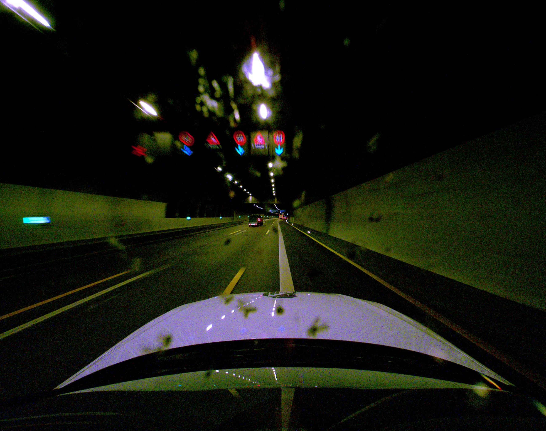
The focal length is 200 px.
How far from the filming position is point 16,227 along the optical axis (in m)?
9.84

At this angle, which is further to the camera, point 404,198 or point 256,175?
point 256,175

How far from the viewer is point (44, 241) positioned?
1085 centimetres

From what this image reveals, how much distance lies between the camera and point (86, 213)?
13.5 m

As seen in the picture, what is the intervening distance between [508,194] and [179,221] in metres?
28.1

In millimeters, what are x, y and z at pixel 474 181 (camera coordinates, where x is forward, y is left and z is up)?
(4303, -4162, 677)

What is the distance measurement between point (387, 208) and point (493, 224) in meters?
3.91

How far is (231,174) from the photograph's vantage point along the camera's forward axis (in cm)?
3020

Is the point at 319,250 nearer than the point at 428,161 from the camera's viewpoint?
No

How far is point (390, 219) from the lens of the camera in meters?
7.66

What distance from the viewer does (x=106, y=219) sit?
49.7ft

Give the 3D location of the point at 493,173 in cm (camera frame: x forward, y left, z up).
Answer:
(391, -415, 78)

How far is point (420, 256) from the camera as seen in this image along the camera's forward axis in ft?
19.0

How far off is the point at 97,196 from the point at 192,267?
12.8 metres

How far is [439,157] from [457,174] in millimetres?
599

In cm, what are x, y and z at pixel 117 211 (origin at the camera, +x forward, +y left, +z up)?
(1618, 1262, 19)

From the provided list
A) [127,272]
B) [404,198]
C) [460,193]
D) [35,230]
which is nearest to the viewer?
[460,193]

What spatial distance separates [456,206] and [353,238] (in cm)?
634

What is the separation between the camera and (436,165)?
5.16m

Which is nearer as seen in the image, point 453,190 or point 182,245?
point 453,190

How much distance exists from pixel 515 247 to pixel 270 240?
10.7m

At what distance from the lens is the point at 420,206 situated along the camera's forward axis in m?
6.00

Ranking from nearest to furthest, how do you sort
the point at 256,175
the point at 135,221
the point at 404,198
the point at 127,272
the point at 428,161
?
the point at 428,161 → the point at 127,272 → the point at 404,198 → the point at 135,221 → the point at 256,175
